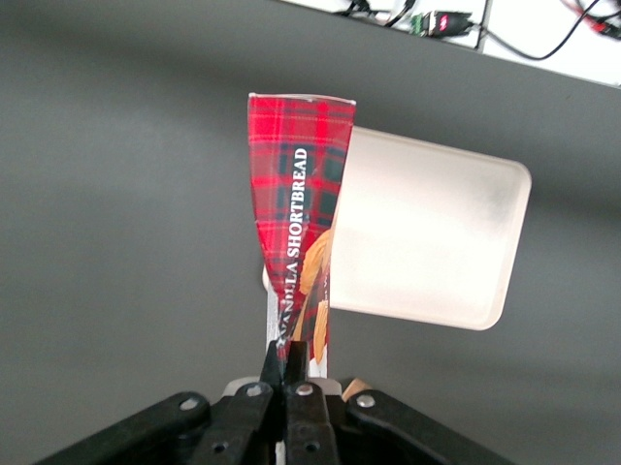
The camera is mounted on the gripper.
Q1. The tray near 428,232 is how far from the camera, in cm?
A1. 57.5

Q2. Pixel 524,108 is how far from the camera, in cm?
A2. 57.0

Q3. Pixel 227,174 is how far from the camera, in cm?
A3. 54.1

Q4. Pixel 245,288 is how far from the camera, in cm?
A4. 55.8

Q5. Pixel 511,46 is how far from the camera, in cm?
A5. 57.2

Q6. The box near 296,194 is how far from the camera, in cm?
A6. 14.4

